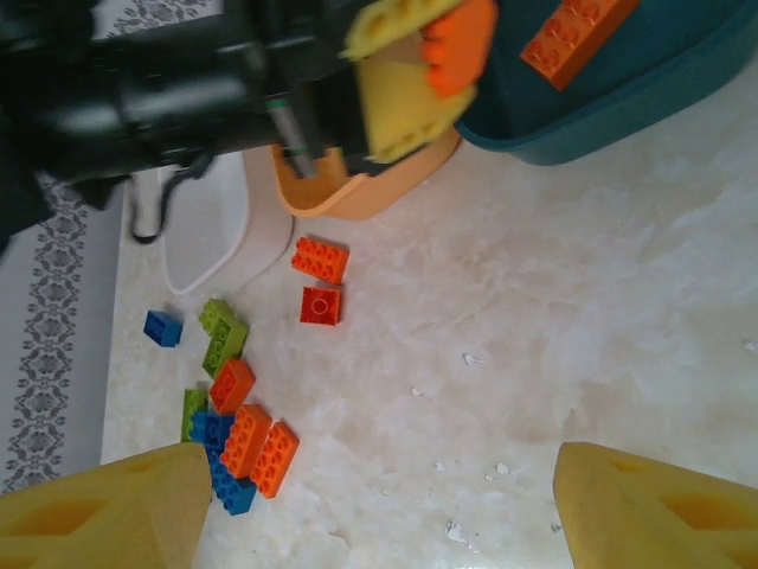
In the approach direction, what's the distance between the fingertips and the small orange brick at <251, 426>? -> 27 cm more.
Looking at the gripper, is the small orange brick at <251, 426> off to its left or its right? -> That's left.
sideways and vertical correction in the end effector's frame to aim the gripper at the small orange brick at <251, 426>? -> Move 12 cm to the left and 24 cm down.
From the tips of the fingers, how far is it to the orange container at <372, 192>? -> I estimate 27 cm.
